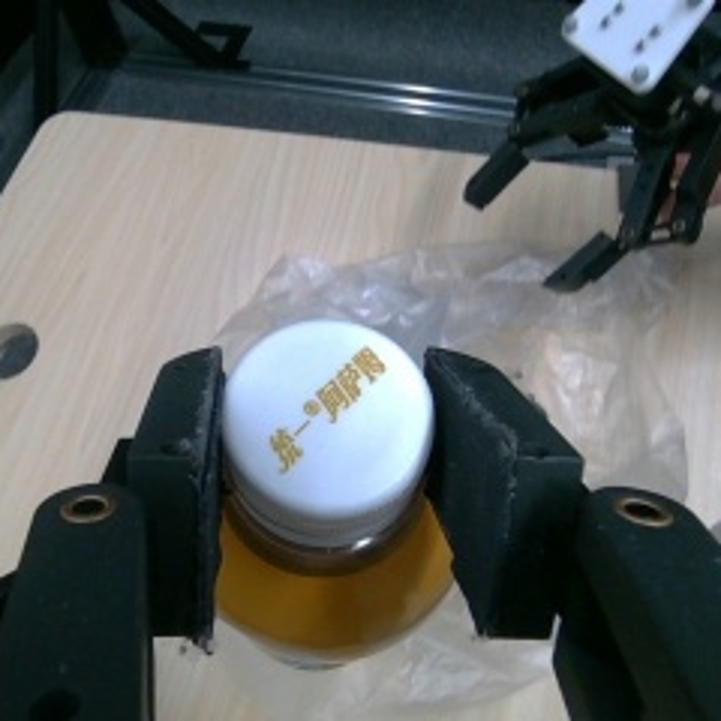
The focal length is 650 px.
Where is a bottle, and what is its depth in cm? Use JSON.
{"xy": [334, 575], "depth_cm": 10.1}
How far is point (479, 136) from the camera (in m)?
1.37
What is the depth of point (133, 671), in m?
0.05
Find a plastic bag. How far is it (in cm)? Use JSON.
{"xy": [452, 295], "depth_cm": 43.4}
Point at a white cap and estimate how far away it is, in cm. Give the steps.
Location: (325, 395)
Opposite edges: (327, 322), (327, 545)
Apparent size = 545 - 322 = 223 px
Real size ~ 3.2 cm
Distance from the camera = focal length * real size / apparent size = 650 * 3.2 / 223 = 9.3 cm
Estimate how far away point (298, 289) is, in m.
0.46
